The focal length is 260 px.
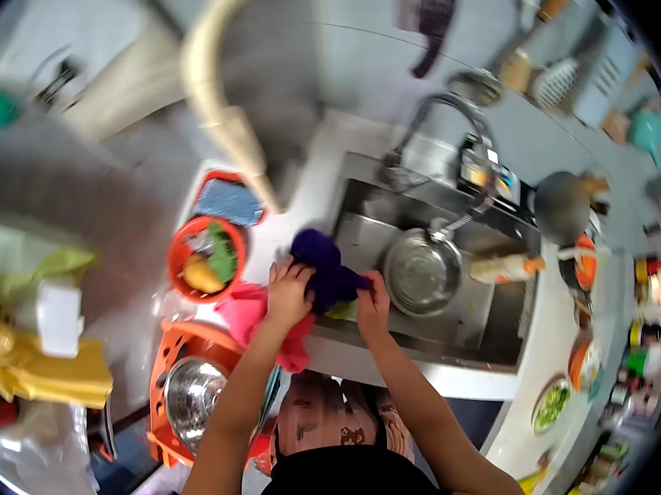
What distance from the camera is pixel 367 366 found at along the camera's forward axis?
0.543 metres

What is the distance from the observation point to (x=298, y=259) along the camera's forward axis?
519 mm

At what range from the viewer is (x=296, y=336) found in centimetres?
50.4

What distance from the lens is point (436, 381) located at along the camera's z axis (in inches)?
20.67

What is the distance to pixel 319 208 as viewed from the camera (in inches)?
23.79

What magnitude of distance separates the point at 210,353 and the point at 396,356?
1.746 feet

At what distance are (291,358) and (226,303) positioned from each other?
0.596ft

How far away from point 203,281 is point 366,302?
1.099 feet

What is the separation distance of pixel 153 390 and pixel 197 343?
0.202 metres

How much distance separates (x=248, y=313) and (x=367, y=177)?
1.386ft

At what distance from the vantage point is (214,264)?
1.619ft

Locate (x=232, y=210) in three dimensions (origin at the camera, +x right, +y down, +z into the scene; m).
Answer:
(-0.207, -0.079, 0.508)

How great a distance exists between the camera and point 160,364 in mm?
504

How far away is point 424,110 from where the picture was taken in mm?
355

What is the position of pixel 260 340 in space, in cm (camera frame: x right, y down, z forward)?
(-10.9, 14.9, 37.6)

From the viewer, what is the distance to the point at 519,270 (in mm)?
562

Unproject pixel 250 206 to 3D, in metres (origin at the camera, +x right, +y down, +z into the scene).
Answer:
(-0.171, -0.089, 0.521)
